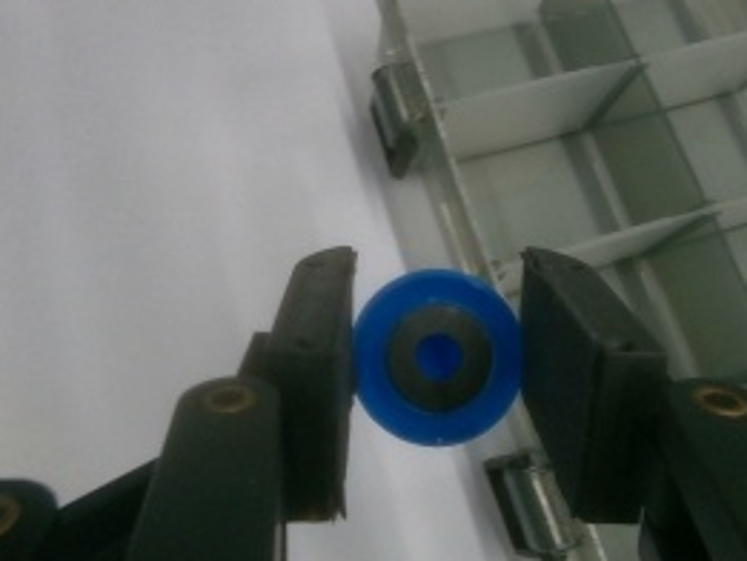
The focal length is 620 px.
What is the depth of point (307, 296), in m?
0.084
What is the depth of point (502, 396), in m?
0.085
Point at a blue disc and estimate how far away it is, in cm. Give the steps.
Location: (436, 327)
Edge pixels: (437, 270), (437, 445)
Span in the image = 445 − 270 = 175 px
Physical span ≈ 2.4 cm
Depth = focal length × physical span ÷ span in the image = 620 × 2.4 ÷ 175 = 8.5 cm
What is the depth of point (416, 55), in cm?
17.3
